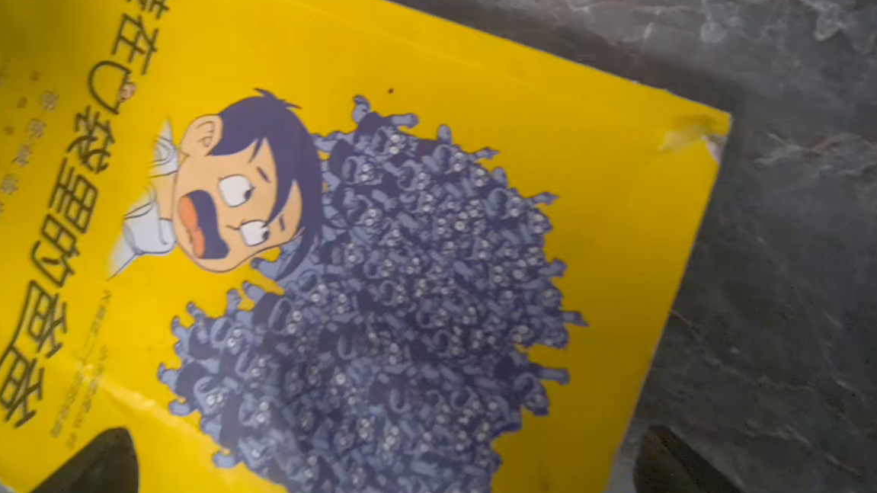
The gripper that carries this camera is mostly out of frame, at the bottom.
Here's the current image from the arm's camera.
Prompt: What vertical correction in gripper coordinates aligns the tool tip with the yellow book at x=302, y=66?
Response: 5.2 cm up.

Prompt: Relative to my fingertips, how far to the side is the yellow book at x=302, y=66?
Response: 2.3 cm left.

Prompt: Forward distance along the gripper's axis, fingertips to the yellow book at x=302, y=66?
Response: About 6.8 cm.

